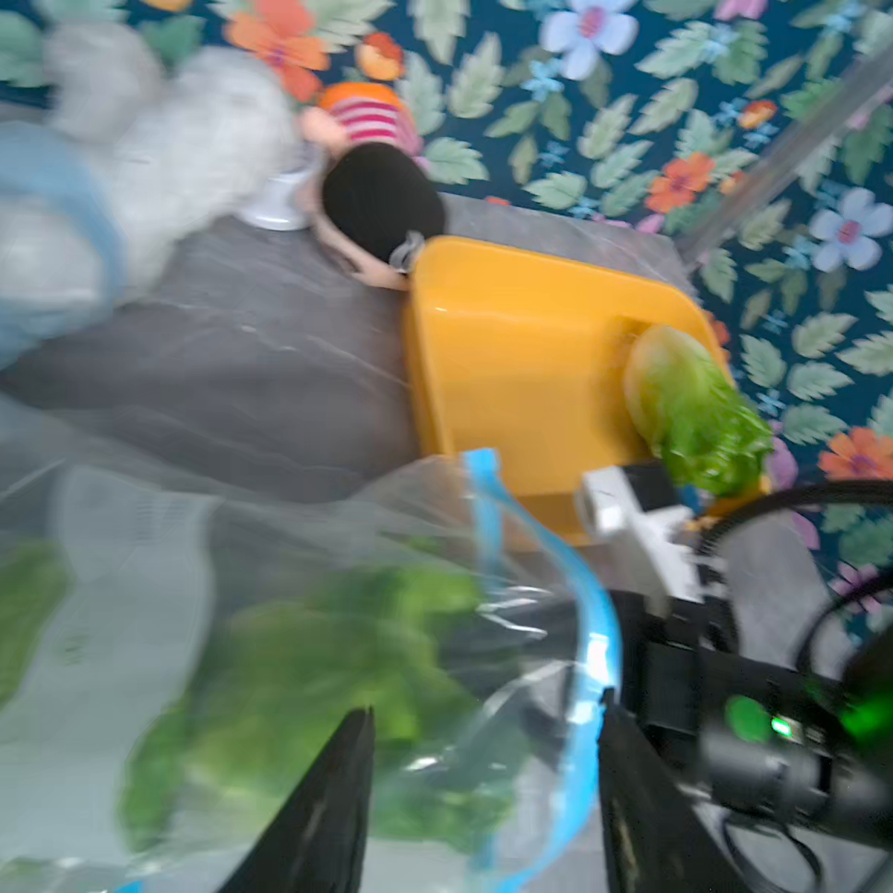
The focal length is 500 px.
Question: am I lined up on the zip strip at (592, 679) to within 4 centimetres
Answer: nope

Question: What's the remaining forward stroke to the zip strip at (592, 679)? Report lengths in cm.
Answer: Approximately 6.2 centimetres.

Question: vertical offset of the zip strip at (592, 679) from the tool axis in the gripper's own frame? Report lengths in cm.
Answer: 6.0 centimetres down.

